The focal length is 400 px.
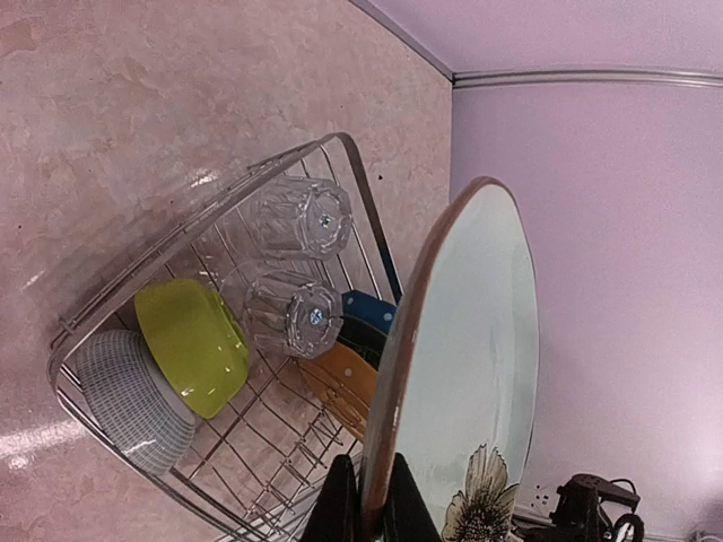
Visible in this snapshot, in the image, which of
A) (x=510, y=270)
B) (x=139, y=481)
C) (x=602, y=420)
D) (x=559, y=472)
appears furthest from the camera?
(x=559, y=472)

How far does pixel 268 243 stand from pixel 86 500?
29.4 centimetres

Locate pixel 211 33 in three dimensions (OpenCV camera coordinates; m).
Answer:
(-0.147, -0.232, 0.322)

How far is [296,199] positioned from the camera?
0.308m

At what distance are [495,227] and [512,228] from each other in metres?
0.016

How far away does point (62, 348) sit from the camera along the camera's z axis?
172 millimetres

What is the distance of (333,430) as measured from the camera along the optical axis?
1.819 ft

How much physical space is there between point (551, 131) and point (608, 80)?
0.177 m

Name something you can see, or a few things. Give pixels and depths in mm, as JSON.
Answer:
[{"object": "pale ribbed bowl", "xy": [127, 395], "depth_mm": 202}]

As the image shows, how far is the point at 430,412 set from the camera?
5.72 inches

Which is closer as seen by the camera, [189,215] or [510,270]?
[510,270]

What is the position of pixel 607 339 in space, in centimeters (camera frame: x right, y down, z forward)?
(50.0, 13.8, 70.4)

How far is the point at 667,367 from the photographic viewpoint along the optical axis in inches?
24.77

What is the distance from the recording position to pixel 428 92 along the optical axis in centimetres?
69.7

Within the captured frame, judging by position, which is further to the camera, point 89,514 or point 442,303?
point 89,514

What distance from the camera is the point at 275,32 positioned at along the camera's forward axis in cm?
38.7

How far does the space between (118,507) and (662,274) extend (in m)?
0.921

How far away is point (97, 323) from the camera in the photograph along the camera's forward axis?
180 millimetres
